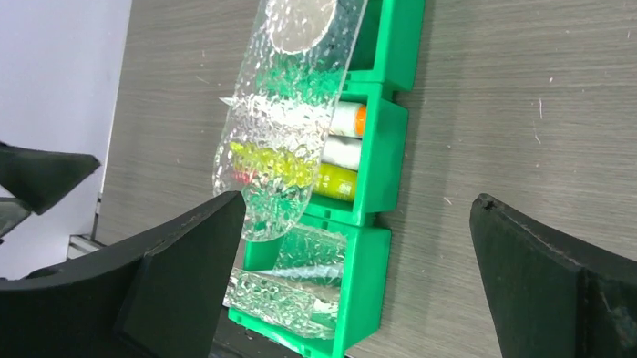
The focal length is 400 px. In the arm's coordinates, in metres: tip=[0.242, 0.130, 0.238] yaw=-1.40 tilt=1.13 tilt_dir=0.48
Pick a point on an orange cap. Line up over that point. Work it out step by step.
Orange cap: at (362, 120)
Where the gripper would land: (499, 208)
Gap right in the image ≈ -0.097 m
Gap up in the image ≈ 0.078 m
Image right, in the arm's axes = (cos(yaw), sin(yaw)) = (cos(-1.40), sin(-1.40)) = (0.170, -0.985)
Image up, in the arm's axes = (-sin(yaw), cos(yaw)) = (0.985, 0.170)
Move = gap right × image right + gap up × image up = -0.097 × (0.170, -0.985) + 0.078 × (0.985, 0.170) = (0.060, 0.109) m
Goal = tip + move = (0.242, 0.130) + (0.060, 0.109) = (0.302, 0.239) m
Distance to move = √(0.060² + 0.109²) = 0.124 m
Lined up before the move (within 0.02 m)? 0.124 ≥ 0.02, so no
